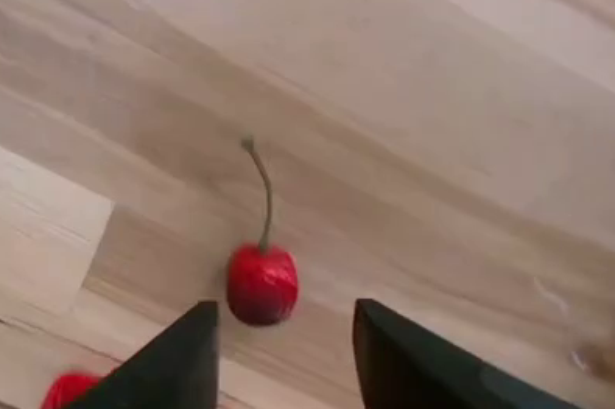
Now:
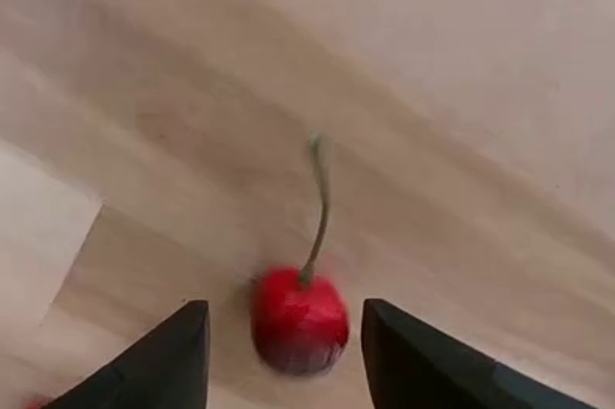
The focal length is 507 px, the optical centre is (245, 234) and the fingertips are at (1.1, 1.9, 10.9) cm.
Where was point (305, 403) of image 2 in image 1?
[276, 355]
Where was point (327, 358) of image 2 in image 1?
[283, 310]
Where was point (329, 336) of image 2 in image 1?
[284, 293]
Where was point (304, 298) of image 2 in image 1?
[263, 263]
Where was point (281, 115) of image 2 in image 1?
[234, 128]
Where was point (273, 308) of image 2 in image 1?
[241, 274]
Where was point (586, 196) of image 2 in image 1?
[475, 175]
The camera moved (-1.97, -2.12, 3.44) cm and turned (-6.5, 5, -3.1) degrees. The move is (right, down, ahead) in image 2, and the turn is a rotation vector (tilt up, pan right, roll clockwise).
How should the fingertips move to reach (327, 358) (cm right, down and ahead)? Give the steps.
Match in image 1: (283, 310)
Lens distortion: small
Corrected for the turn = (283, 310) rotated by (6.5, -5, 3.1) degrees = (236, 253)
Parallax in y = 253 - 358 = -105 px
Pixels from centre = 253 - 234 = 19 px
Depth = (focal length * move down - pixels from centre * move ahead) / parallax = (507 * (-2.12) - 19 * 3.44) / (-105) = (-1074.84 - 65.36) / (-105) = -1140.2 / (-105) = 10.9 cm
Right of the camera = (x - centre x) * depth / focal length = (327 - 245) * 10.9 / 507 = 1.8 cm
Down from the camera = (y - centre y) * depth / focal length = (358 - 234) * 10.9 / 507 = 2.7 cm
From the fingertips = (right, down, depth) - fingertips = (1.8, 2.7, 10.9) - (1.1, 1.9, 10.9) = (0.7, 0.8, 0.0) cm
If I closed now, would that point be between the fingertips? yes
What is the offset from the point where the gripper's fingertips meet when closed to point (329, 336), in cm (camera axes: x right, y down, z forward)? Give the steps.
Match in image 1: (284, 293)
Lens distortion: small
Corrected for the turn = (284, 293) rotated by (6.5, -5, 3.1) degrees = (238, 236)
Parallax in y = 236 - 336 = -100 px
Pixels from centre = 236 - 234 = 2 px
Depth = (focal length * move down - pixels from centre * move ahead) / parallax = (507 * (-2.12) - 2 * 3.44) / (-100) = (-1074.84 - 6.88) / (-100) = -1081.72 / (-100) = 10.8 cm
Right of the camera = (x - centre x) * depth / focal length = (329 - 245) * 10.8 / 507 = 1.8 cm
Down from the camera = (y - centre y) * depth / focal length = (336 - 234) * 10.8 / 507 = 2.2 cm
From the fingertips = (right, down, depth) - fingertips = (1.8, 2.2, 10.8) - (1.1, 1.9, 10.9) = (0.7, 0.3, -0.1) cm
If I closed now, would that point be between the fingertips? yes
